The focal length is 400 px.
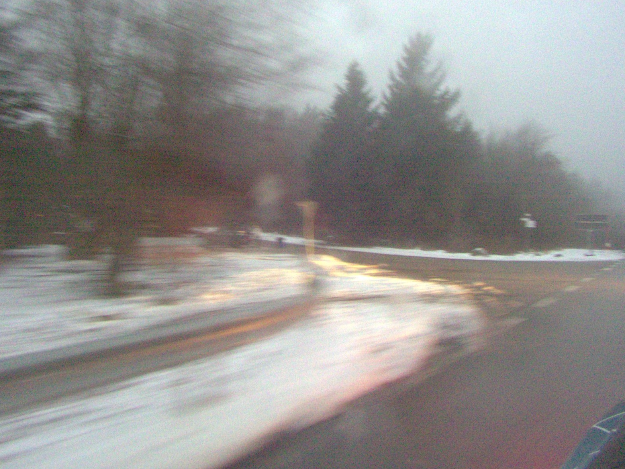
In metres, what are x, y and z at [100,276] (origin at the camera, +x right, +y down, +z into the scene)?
(-4.10, 0.78, 7.42)

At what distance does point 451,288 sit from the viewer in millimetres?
10086

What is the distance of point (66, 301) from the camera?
6.59 meters

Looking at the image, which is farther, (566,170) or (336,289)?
(566,170)

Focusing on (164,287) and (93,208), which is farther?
(164,287)

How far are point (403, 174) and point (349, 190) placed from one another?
6.91m

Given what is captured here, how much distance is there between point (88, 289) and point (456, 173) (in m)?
36.8

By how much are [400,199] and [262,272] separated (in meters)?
33.1

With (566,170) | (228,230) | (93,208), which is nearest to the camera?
(93,208)

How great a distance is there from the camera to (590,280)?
40.3 feet

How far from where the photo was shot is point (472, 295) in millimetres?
9184

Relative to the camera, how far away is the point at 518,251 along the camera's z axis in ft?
93.5

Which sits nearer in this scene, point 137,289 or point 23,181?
point 137,289

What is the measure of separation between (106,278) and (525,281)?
36.6 feet

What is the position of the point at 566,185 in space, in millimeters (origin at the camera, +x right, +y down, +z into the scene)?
(25664, -4796, 41783)

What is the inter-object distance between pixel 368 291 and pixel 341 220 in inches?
1111

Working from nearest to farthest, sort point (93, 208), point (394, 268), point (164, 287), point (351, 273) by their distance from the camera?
point (93, 208) → point (164, 287) → point (351, 273) → point (394, 268)

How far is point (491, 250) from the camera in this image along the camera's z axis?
27555mm

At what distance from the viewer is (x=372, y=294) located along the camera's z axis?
913 cm

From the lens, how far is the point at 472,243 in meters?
29.8

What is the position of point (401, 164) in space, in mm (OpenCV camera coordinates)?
(8961, -6847, 40696)

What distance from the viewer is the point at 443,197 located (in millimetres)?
39221

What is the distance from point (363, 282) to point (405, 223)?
3663 centimetres
